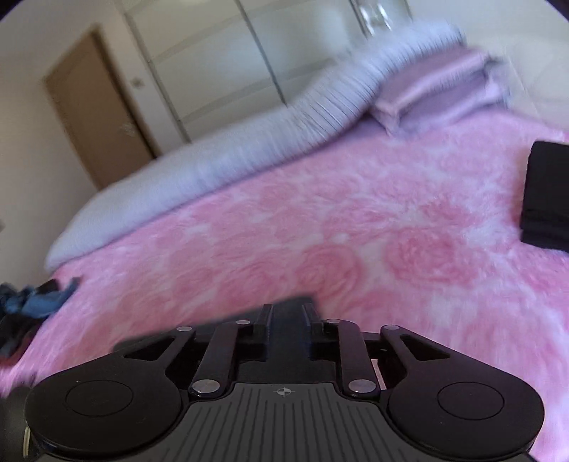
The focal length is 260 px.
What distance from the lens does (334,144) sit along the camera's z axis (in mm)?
770

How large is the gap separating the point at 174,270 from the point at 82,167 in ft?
7.74

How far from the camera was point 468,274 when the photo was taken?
256 millimetres

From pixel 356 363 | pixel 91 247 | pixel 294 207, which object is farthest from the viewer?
pixel 91 247

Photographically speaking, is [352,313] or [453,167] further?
[453,167]

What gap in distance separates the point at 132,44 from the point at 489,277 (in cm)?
257.2

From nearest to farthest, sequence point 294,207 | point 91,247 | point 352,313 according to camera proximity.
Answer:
point 352,313, point 294,207, point 91,247

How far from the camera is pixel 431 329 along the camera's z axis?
22.9 cm

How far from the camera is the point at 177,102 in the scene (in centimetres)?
183.0

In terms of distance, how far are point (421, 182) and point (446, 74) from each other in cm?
43.2

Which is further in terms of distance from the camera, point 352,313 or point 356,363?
point 352,313

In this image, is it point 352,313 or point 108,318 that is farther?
point 108,318

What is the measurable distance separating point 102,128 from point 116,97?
305 mm

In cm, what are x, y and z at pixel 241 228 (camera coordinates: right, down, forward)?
(-9.0, -3.5, 57.8)

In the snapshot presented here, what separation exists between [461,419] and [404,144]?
0.70m

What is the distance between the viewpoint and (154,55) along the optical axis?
1.57 meters

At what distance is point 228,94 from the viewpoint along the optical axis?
184.0 centimetres

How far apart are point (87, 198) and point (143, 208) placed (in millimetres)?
1845

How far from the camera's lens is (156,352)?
0.08 m

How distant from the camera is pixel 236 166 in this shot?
0.78m

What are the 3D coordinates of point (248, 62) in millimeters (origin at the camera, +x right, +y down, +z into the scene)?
(-266, -1416, 1700)

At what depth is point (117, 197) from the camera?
3.151 ft

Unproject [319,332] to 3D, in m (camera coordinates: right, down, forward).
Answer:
(0.015, 0.034, 0.099)
